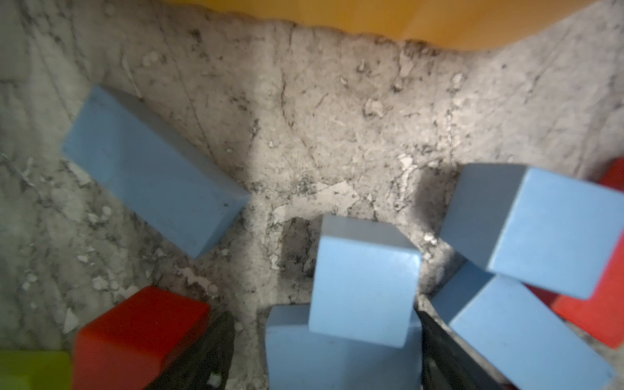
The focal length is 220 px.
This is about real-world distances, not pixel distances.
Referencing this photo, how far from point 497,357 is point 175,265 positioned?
12.6 centimetres

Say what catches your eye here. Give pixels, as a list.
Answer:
- yellow tray [371, 14]

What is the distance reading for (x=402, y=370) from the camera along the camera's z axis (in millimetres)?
79

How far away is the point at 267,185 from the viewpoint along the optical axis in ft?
0.28

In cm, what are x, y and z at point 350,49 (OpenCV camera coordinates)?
(1.1, -4.8, 7.6)

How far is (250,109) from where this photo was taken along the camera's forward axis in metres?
0.08

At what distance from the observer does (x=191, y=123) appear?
0.268 ft

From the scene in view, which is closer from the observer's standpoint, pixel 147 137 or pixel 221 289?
pixel 147 137

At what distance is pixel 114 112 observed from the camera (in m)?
0.07

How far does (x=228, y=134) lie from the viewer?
8.2 centimetres

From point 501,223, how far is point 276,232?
0.238ft

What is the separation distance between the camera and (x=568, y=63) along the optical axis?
0.07 m

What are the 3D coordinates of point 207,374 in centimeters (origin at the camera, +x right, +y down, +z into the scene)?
(-3.8, 5.7, 7.5)

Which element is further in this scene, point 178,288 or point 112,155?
point 178,288

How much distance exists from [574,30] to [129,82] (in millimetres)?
156

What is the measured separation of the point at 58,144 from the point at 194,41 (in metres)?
0.07

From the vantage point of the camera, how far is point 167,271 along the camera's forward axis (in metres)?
0.09
